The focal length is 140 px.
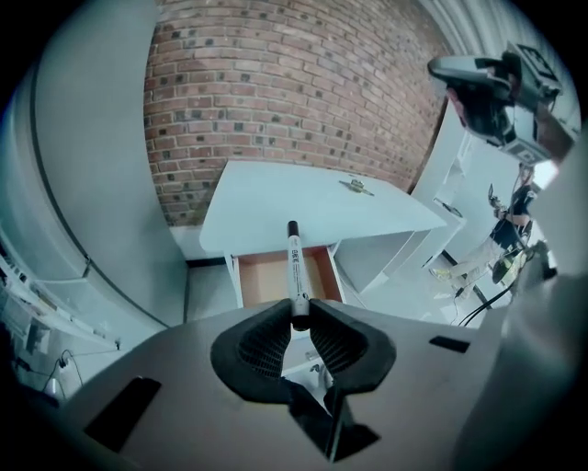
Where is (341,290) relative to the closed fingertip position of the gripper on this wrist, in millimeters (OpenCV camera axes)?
(125, 116, 282)

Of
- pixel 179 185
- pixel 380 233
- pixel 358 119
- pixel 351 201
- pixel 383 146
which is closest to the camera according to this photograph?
pixel 380 233

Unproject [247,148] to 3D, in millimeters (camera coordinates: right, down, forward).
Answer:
(-245, -423, 604)

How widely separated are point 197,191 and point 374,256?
1192mm

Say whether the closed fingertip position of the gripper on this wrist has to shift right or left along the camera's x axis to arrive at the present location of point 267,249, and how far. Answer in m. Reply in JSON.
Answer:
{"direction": "left", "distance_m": 0.058}

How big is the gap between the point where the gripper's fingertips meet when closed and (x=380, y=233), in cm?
32.5

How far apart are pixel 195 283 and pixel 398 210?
130.0 centimetres

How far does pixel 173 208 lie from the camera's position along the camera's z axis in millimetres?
635

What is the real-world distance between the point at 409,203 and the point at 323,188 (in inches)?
22.45

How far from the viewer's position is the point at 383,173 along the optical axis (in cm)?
100.6

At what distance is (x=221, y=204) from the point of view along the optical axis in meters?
0.301

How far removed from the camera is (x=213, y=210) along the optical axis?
279 mm

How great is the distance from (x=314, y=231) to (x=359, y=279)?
93.3cm

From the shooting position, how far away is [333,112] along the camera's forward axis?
1.978 feet

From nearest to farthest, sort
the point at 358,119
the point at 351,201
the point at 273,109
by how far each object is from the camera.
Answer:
1. the point at 351,201
2. the point at 273,109
3. the point at 358,119

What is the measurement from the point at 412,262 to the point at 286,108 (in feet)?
6.288

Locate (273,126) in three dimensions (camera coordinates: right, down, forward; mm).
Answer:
(-116, -524, 574)

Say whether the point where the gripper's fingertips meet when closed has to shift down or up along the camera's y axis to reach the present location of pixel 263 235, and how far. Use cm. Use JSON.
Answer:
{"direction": "up", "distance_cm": 5.0}

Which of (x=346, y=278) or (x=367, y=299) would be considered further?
(x=346, y=278)

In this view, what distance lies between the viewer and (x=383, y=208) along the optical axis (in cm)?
48.9

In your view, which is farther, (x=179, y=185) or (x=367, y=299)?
(x=367, y=299)

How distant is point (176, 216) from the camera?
2.213ft

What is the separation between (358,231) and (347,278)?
0.914 m

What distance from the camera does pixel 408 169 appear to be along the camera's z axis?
3.514ft

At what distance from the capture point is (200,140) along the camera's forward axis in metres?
0.494

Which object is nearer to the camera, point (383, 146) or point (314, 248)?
point (314, 248)

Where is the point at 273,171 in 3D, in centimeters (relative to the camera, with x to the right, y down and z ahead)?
(-10.2, -26.8, 56.4)
